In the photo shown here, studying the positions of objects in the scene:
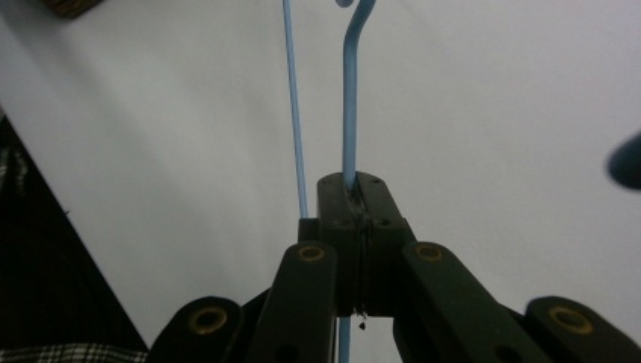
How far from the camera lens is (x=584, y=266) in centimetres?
22.1

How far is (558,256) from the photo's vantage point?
0.734 ft

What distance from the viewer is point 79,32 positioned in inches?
10.88

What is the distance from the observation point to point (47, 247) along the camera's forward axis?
0.972 ft

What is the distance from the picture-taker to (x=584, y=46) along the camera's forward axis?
0.857 feet

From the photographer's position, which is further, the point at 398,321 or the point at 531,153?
the point at 531,153

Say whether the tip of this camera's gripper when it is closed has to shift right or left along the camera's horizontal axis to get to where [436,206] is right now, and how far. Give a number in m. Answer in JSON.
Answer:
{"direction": "right", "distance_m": 0.075}

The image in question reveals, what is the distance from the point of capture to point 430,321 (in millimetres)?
60

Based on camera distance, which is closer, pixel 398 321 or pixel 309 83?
pixel 398 321

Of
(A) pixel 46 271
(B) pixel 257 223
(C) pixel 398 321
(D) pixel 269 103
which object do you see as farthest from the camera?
(A) pixel 46 271

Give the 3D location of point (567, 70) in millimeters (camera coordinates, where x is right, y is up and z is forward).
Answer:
(196, 89, 257)

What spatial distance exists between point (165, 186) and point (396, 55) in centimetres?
20.7

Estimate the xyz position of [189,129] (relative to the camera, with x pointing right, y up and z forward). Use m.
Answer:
(-0.100, 0.041, 0.254)

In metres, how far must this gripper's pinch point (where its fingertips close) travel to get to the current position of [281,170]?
0.138

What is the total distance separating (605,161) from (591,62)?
8.1cm

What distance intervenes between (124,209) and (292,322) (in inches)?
9.13

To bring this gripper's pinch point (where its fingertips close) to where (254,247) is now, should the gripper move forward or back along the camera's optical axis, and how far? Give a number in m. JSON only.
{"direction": "forward", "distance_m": 0.119}

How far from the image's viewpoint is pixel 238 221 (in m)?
0.236

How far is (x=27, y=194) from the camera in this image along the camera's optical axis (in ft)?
1.036

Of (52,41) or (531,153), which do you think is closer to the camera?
(531,153)

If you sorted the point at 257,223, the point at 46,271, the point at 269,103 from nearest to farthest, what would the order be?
1. the point at 257,223
2. the point at 269,103
3. the point at 46,271

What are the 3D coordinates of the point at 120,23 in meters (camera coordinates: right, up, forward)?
(-0.170, 0.136, 0.278)

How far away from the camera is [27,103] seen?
0.262 m

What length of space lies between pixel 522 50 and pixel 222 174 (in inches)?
10.10

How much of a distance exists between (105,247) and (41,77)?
15.5cm

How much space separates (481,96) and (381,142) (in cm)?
8.8

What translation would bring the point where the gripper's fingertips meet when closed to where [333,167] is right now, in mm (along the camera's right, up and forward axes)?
(1, 20, 131)
